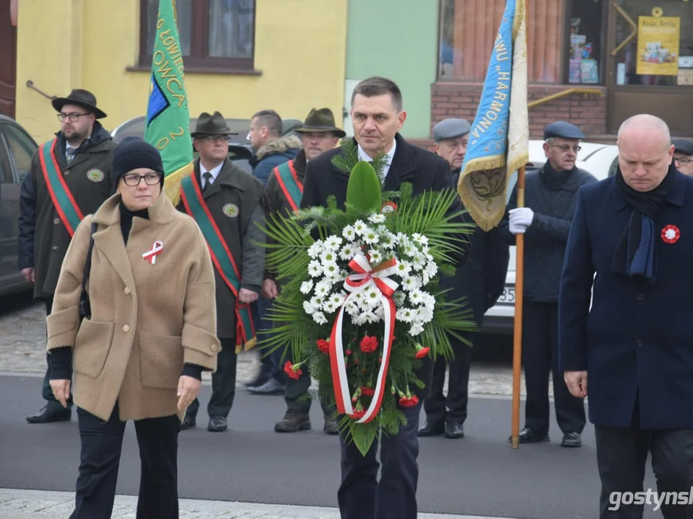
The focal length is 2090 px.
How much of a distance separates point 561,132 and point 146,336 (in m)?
5.51

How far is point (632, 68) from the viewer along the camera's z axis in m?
28.5

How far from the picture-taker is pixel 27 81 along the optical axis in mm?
29810

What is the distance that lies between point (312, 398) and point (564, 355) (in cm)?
113

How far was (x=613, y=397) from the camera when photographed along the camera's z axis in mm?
8838

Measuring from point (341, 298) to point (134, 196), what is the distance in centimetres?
126

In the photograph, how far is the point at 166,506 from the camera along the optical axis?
30.4 feet

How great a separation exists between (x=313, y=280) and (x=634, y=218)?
4.60 feet

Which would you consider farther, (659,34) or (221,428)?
(659,34)

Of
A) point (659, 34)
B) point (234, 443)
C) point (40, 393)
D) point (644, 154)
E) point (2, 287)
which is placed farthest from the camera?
point (659, 34)

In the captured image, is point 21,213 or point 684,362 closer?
point 684,362

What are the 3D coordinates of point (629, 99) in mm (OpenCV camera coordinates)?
(3859, -2188, 28492)

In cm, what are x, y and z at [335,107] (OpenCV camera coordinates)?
(-16, -212, 2915)

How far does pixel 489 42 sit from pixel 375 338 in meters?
20.8

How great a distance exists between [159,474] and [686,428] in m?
2.31

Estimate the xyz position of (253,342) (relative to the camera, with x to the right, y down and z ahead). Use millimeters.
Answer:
(-639, 575, 14433)

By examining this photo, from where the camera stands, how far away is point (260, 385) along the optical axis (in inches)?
679

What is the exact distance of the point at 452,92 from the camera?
28.7m

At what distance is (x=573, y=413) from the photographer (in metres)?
14.0

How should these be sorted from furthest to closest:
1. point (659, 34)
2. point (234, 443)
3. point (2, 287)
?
point (659, 34), point (2, 287), point (234, 443)

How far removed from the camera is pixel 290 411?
14590 millimetres

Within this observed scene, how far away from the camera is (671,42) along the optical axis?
28.3 metres

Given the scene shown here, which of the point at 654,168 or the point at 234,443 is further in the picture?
the point at 234,443
